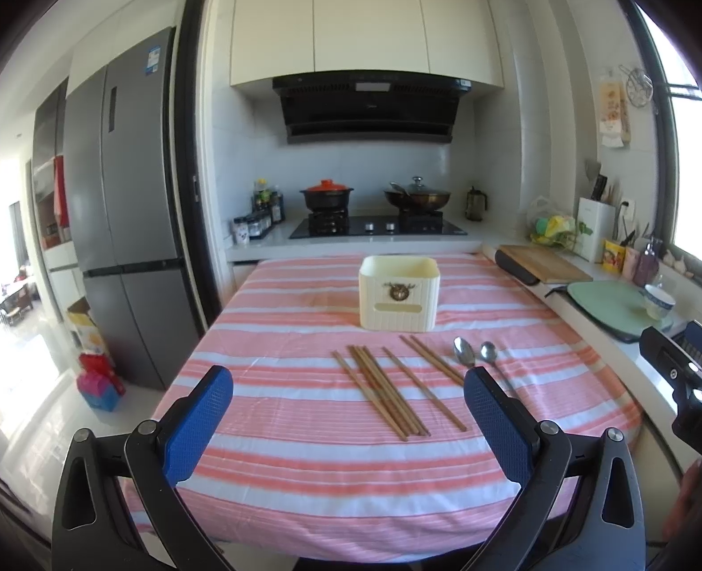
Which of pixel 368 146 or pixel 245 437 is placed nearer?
pixel 245 437

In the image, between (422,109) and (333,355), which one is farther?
(422,109)

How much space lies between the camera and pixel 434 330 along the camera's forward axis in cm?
56.2

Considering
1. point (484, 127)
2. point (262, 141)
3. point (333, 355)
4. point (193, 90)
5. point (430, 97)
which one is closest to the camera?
point (333, 355)

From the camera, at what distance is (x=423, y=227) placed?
120.3 cm

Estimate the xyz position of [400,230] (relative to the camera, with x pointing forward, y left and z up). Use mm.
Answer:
(1154, -211, 236)

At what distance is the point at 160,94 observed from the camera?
2.211 ft

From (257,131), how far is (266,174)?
27.0 cm

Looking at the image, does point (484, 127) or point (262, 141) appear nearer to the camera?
point (484, 127)

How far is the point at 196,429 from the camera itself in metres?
0.074

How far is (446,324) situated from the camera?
579 millimetres

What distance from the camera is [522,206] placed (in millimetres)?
1019

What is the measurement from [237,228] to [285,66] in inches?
29.54

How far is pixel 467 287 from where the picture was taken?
74.4 centimetres

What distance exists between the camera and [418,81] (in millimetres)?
930

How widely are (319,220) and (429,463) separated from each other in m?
1.097

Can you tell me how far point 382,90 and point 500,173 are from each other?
0.701 m

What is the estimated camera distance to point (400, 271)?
628mm

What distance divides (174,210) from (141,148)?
0.327 m

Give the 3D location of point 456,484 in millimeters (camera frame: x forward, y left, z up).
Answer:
(247, -128, -236)

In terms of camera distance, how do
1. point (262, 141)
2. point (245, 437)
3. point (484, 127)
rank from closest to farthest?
point (245, 437)
point (484, 127)
point (262, 141)

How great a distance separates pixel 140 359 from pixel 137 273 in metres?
0.563

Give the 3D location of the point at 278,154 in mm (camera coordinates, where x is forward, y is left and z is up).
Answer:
(1383, 403, 740)
